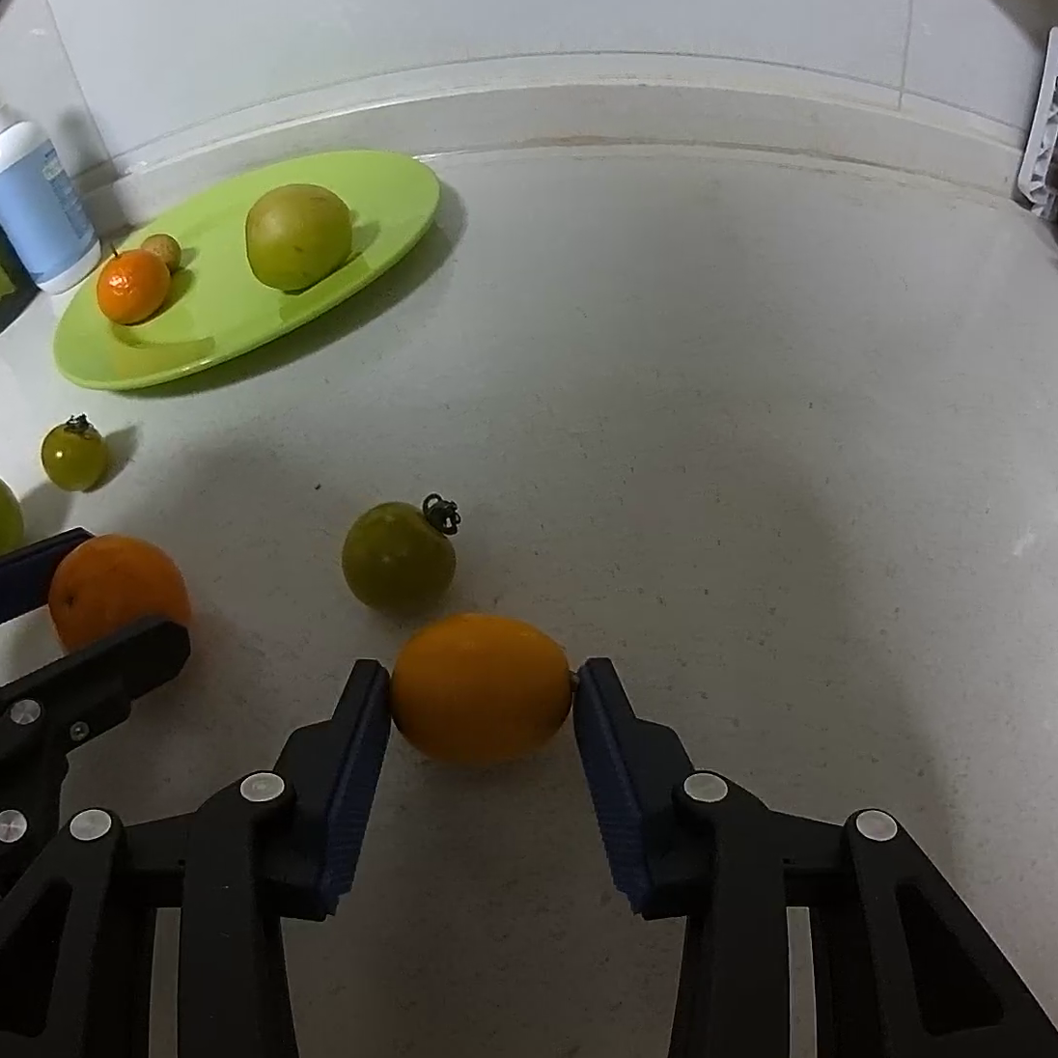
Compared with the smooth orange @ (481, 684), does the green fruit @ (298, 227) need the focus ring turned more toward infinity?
Yes
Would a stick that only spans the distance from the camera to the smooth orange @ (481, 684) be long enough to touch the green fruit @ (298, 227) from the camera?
No
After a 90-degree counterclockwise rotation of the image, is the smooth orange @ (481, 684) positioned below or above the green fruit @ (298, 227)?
Above
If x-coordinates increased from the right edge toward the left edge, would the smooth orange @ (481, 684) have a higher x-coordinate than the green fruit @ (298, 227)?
No
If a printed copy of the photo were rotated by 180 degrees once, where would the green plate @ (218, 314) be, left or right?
Right
